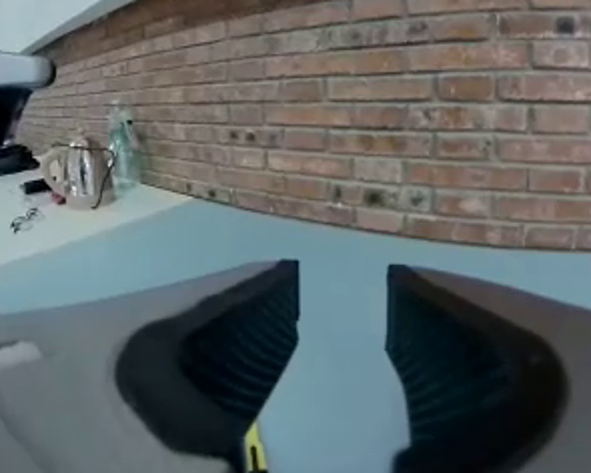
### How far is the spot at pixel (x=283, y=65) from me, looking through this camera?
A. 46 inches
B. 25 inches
B

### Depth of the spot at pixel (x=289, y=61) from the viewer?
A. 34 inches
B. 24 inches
B

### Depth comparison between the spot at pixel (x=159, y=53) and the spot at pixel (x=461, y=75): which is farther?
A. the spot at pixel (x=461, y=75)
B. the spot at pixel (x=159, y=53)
B

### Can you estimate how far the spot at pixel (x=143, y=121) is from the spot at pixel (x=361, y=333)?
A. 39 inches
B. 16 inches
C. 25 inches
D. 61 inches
A

